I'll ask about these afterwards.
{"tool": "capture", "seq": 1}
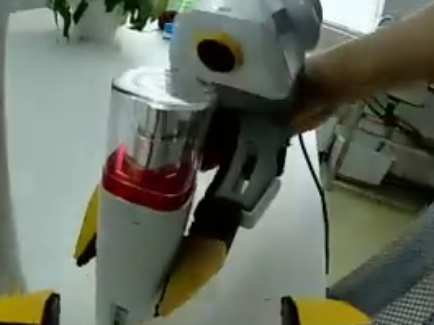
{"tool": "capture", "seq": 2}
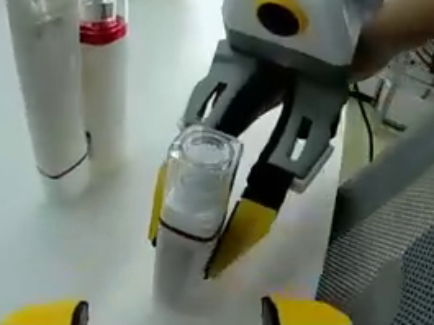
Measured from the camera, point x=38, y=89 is 7.3 in away.
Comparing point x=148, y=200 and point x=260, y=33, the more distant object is point x=148, y=200.
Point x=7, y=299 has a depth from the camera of 7.2 in.
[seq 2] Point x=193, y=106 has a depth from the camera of 8.0 in.
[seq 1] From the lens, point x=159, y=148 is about 5.1 in away.
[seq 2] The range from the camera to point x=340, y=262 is 11.4 in.
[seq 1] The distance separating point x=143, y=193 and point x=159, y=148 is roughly 0.8 in.
